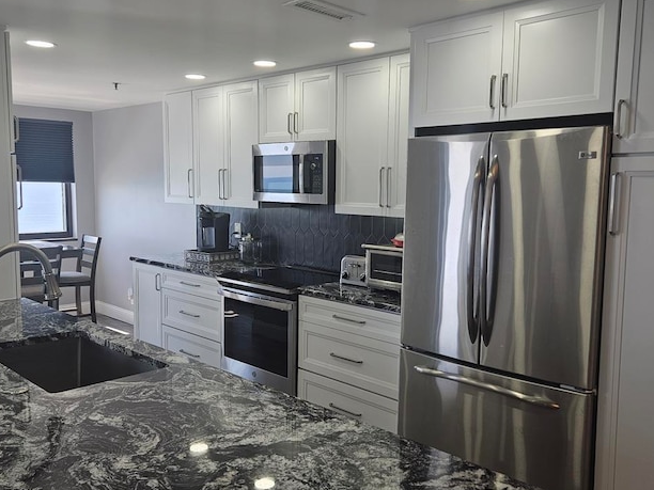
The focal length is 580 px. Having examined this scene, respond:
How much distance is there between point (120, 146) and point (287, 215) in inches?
110

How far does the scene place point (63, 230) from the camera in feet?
21.8

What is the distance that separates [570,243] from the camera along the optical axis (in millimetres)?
2213

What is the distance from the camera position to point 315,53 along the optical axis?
3.41m

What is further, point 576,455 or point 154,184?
point 154,184

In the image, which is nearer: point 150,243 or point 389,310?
point 389,310

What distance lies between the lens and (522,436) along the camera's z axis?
7.86ft

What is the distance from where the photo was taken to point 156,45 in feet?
10.6

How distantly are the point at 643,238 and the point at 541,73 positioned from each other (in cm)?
78

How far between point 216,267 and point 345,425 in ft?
9.56

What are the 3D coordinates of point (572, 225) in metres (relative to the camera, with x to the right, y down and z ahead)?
(0.94, -0.07, 2.20)

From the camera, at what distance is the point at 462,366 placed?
257cm

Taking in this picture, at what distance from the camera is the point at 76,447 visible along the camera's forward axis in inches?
50.2

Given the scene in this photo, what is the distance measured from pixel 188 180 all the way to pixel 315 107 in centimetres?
157

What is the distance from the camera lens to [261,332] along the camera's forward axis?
144 inches

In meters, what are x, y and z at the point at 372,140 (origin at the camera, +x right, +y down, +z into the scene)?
(0.27, -0.62, 3.42)

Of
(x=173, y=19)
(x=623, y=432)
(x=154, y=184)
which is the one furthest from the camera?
(x=154, y=184)

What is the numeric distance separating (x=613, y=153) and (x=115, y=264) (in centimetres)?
570

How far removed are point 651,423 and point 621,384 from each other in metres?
0.17

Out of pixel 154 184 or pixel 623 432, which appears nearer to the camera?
pixel 623 432

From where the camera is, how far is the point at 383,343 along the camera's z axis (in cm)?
301

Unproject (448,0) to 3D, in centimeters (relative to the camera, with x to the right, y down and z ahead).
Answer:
(50, -102, 239)

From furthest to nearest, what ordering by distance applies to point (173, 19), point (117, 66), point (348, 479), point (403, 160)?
point (117, 66) > point (403, 160) > point (173, 19) > point (348, 479)
